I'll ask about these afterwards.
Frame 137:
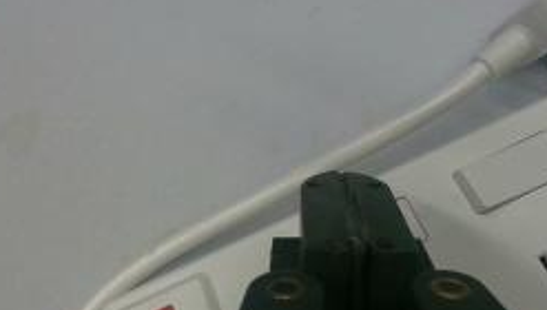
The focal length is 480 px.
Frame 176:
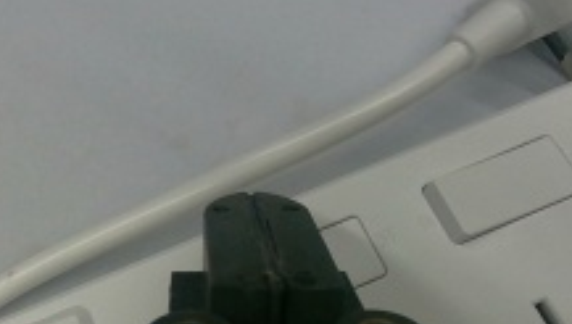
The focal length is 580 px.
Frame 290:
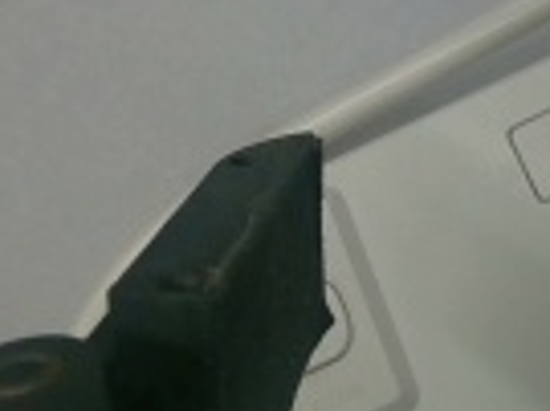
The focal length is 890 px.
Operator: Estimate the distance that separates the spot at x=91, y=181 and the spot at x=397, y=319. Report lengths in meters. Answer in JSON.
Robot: {"answer_m": 0.084}
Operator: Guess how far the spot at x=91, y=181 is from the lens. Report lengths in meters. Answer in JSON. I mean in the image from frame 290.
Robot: {"answer_m": 0.197}
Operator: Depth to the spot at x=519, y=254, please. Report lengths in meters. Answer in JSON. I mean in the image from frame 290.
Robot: {"answer_m": 0.134}
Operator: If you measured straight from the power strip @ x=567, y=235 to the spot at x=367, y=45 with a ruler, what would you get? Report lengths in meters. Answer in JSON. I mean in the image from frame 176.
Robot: {"answer_m": 0.076}
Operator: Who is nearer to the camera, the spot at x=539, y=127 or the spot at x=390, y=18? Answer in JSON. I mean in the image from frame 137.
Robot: {"answer": "spot at x=539, y=127"}
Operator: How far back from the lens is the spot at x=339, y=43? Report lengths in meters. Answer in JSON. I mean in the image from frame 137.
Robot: {"answer_m": 0.189}
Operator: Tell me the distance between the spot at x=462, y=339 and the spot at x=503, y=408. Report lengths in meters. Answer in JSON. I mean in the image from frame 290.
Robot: {"answer_m": 0.012}
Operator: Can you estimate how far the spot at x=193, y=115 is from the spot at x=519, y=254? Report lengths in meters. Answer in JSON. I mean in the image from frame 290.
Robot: {"answer_m": 0.084}
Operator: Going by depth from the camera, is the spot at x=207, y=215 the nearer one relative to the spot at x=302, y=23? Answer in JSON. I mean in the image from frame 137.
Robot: {"answer": true}
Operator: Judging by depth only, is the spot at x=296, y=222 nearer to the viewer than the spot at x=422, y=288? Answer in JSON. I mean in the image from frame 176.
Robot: {"answer": true}
